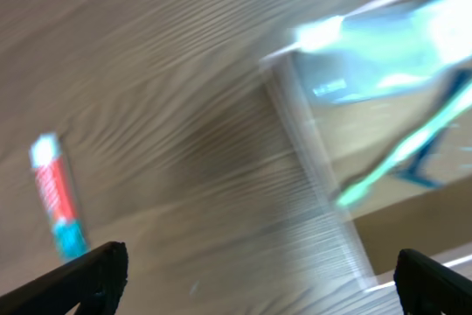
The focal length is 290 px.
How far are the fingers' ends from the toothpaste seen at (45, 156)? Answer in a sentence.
I estimate 11.9 inches.
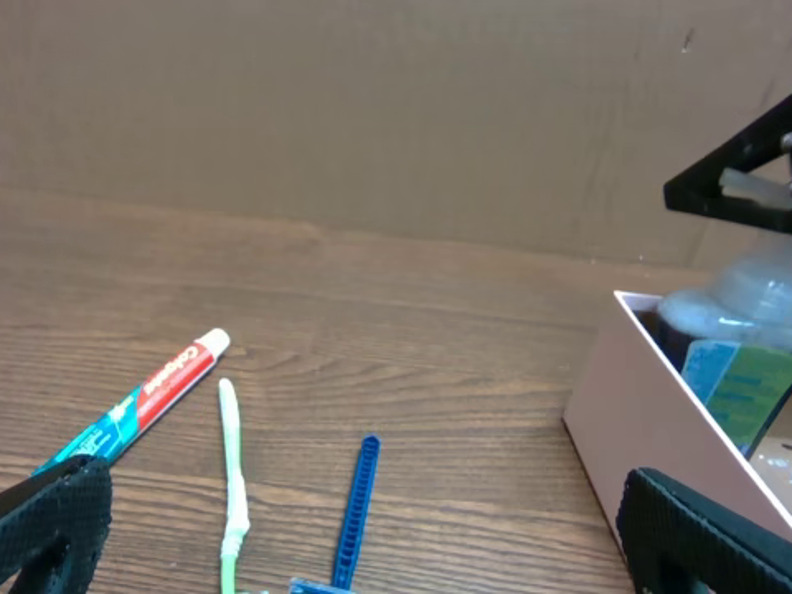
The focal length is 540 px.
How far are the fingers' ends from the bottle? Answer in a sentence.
I estimate 10.2 inches.
